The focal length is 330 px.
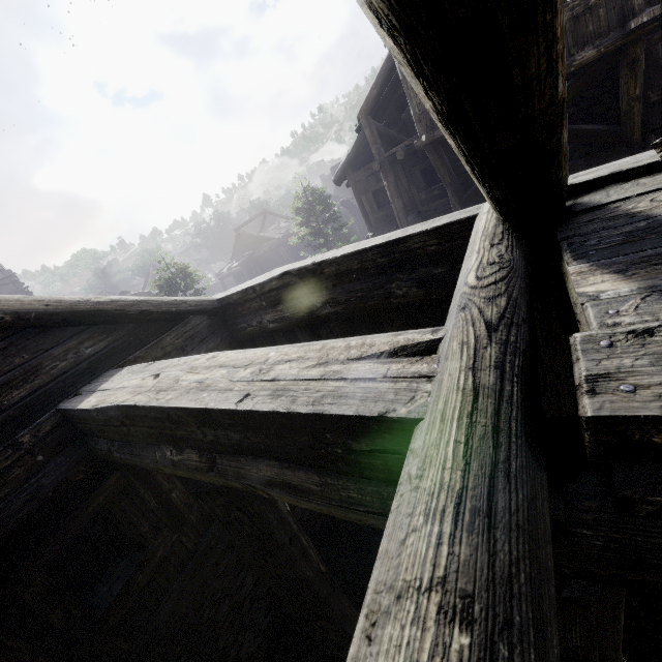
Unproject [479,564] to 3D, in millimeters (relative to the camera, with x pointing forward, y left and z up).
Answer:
(701, -314, -494)

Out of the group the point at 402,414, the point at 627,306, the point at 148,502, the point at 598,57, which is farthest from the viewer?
the point at 598,57

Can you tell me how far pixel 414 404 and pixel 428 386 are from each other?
110mm

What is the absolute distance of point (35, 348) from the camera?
11.7ft

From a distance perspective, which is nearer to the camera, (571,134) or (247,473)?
(247,473)

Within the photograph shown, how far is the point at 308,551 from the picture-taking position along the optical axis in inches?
132

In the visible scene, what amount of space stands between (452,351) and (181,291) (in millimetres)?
23528

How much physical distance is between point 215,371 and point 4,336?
2.80m

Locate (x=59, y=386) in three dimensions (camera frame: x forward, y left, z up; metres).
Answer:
(3.67, 3.01, -0.61)

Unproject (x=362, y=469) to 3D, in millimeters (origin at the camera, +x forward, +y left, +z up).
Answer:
(1494, -142, -623)

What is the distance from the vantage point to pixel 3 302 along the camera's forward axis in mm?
3334

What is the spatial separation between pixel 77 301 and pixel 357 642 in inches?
175

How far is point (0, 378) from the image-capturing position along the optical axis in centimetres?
332

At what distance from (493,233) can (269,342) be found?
12.9 feet

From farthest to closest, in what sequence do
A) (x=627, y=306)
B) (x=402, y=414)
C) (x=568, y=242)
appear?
1. (x=568, y=242)
2. (x=627, y=306)
3. (x=402, y=414)

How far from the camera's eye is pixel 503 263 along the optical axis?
73.0 inches

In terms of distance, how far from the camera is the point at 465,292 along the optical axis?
1698 millimetres

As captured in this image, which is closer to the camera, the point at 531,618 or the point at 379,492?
the point at 531,618

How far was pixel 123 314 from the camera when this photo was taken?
4.18 m

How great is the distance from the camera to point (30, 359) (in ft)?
11.6

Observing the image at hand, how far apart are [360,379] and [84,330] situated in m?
3.95

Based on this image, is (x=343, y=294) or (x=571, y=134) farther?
(x=571, y=134)

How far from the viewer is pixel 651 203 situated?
1.99 m
